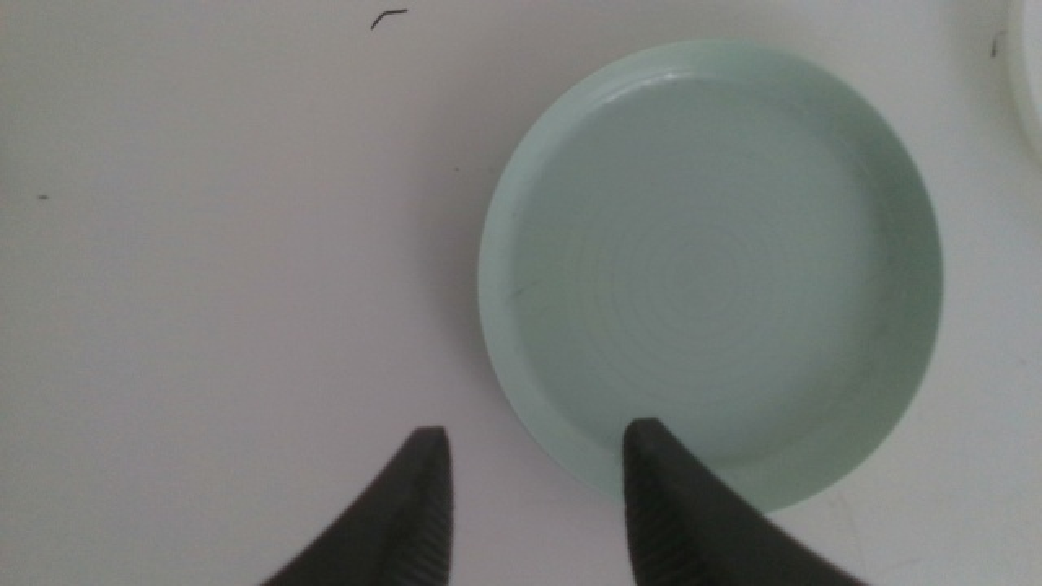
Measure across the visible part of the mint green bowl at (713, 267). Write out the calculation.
Actual span ≈ 18.7 cm
Edges: (481, 246), (941, 299)
Span in pixels = √((941 - 481)² + (299 - 246)²) = 463 px
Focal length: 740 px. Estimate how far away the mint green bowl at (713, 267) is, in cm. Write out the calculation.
Depth = focal length × actual span / span in pixels = 740 × 18.7 / 463 = 29.9 cm
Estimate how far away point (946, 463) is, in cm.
31.8
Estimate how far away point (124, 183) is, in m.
0.29
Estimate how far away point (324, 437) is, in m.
0.30
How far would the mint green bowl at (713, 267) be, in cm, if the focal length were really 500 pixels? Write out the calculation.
Depth = focal length × actual span / span in pixels = 500 × 18.7 / 463 = 20.2 cm
